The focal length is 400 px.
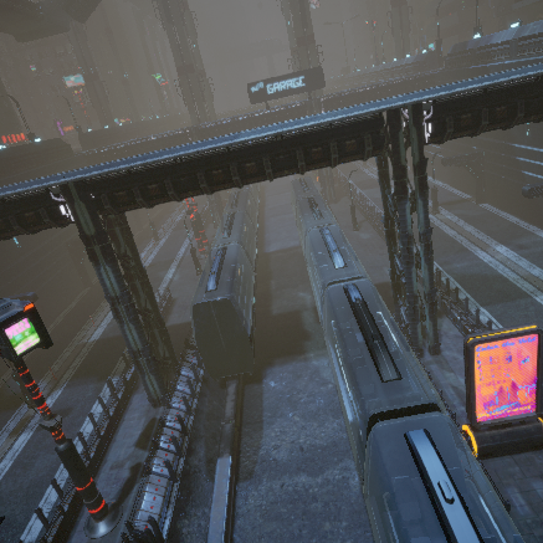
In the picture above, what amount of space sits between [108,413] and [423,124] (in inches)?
762

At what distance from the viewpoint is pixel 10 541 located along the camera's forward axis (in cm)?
1575

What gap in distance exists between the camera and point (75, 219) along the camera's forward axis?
660 inches

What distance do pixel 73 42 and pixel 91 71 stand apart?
430cm

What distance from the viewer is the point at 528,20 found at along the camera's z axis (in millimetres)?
43654

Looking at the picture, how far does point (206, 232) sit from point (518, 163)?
106 ft

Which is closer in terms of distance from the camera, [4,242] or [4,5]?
[4,242]

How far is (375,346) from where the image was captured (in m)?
13.1

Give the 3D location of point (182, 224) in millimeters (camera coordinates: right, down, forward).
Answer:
(-12230, -6568, 54078)

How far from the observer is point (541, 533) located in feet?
39.5

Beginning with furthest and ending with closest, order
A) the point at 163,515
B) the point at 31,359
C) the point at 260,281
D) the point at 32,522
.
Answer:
the point at 260,281
the point at 31,359
the point at 32,522
the point at 163,515

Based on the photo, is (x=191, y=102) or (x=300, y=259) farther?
(x=191, y=102)

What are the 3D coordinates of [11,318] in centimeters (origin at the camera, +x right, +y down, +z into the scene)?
(-732, 130, 1129)

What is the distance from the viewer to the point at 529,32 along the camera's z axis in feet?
87.0

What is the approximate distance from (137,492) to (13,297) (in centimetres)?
1760

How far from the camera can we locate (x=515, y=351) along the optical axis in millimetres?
18900

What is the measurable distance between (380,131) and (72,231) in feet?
108

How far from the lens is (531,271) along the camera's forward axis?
81.3 ft

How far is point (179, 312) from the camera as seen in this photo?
30.1m

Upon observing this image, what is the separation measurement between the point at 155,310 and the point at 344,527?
13242mm

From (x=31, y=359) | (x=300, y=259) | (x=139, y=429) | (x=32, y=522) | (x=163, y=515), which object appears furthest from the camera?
(x=300, y=259)

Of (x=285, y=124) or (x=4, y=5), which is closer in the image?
(x=285, y=124)

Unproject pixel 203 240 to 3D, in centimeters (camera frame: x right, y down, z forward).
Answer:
(-723, -338, 4193)
